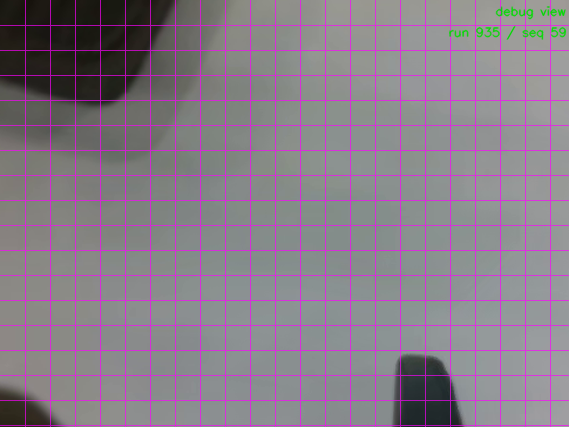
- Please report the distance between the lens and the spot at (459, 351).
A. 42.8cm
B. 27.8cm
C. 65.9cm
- A.
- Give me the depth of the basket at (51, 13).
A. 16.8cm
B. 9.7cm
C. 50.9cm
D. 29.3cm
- C.
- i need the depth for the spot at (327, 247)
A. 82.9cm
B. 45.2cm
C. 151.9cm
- B.
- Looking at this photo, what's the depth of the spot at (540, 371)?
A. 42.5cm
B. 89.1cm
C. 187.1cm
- A.
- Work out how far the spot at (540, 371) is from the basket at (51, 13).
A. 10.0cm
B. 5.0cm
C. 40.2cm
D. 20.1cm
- C.
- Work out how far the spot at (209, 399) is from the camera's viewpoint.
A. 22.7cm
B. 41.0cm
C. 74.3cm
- B.
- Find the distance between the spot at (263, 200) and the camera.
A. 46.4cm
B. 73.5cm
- A.
